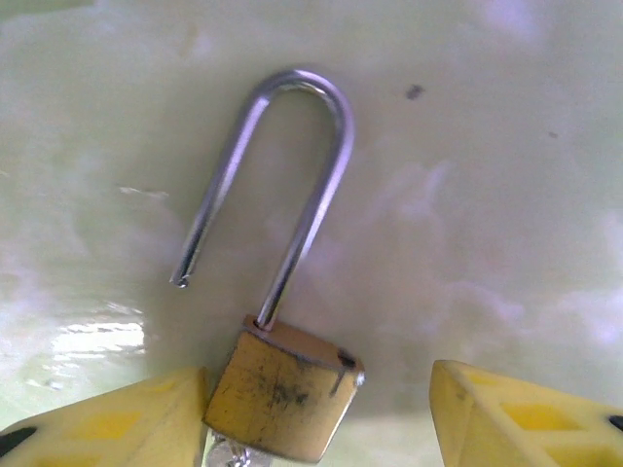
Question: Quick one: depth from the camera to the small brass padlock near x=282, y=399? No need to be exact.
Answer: 3 in

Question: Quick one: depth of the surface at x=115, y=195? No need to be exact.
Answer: 3 in

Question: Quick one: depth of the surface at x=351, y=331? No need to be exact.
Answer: 4 in

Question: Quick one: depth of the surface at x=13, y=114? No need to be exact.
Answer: 3 in

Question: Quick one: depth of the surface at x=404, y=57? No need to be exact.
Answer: 3 in

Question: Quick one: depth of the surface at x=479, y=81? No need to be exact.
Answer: 3 in

